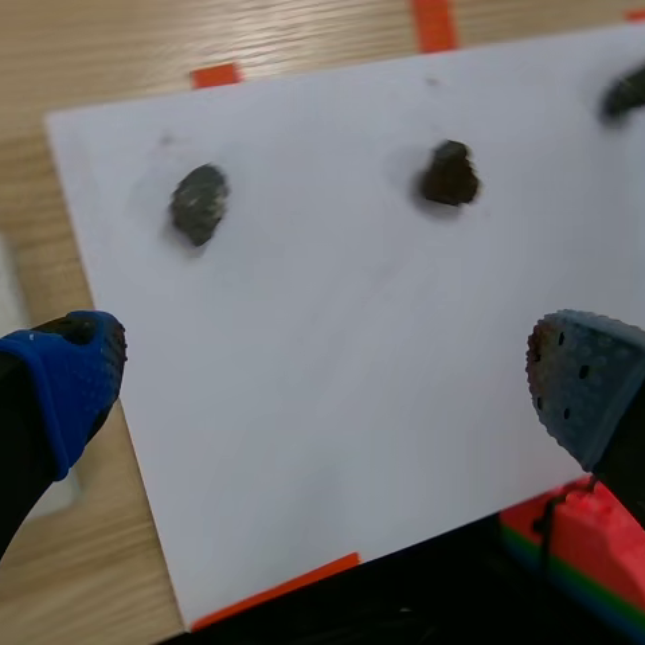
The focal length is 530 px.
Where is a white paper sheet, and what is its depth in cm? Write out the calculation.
Position in the image: (327, 406)
Endpoints: (354, 68), (446, 530)
Apparent size = √((446 - 354)² + (530 - 68)²) = 471 px
True size ≈ 20.7 cm
Depth = focal length · true size / apparent size = 530 · 20.7 / 471 = 23.3 cm
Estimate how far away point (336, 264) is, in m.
0.222
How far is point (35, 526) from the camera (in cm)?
19.6
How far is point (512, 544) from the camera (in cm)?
25.6
